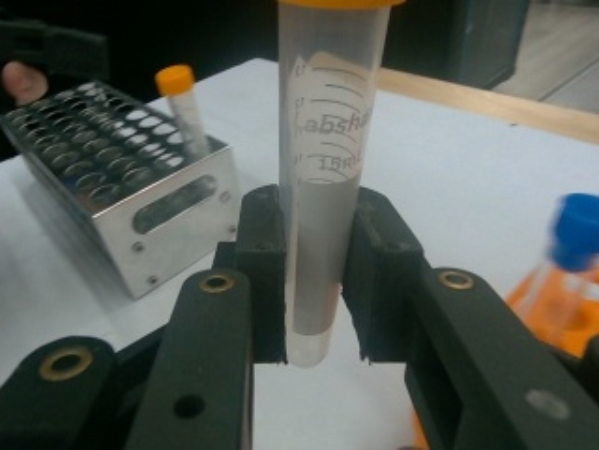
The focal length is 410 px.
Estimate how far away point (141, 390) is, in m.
0.066
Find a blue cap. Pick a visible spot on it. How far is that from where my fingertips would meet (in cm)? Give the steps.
Where the fingertips would meet: at (314, 248), depth ≈ 11.2 cm
Blue cap: at (590, 220), depth ≈ 10.9 cm
Forward = object depth − fingertip depth = 10.9 − 11.2 = -0.3 cm
Right of the fingertips ≈ 7.4 cm
Down from the fingertips ≈ -0.8 cm
Straight-line distance = √(forward² + right² + down²) = √((-0.3)² + 7.4² + (-0.8)²) = 7.4 cm
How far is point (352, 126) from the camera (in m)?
0.070
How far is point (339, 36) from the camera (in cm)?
6.1
